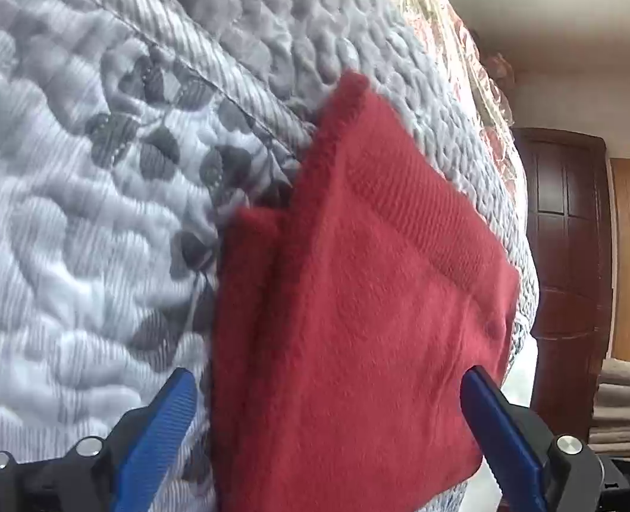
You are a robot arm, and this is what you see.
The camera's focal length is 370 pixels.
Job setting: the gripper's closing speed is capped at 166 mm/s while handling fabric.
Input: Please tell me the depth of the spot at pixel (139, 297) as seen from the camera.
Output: 0.12 metres
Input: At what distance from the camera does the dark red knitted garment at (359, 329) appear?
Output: 0.20 metres
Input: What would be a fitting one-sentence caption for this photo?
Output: A gripper reaches over a folded red cloth item lying on a grey quilted bedcover.
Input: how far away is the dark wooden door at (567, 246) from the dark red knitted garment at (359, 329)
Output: 1.53 metres
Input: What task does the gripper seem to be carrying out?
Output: Picking up or folding fabric
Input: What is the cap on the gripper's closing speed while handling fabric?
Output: The gripper's closing speed is capped at 166 mm/s.
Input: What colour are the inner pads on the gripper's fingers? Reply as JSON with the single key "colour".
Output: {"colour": "blue"}
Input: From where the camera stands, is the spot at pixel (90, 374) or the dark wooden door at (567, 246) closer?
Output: the spot at pixel (90, 374)
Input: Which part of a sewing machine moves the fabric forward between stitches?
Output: The feed dogs
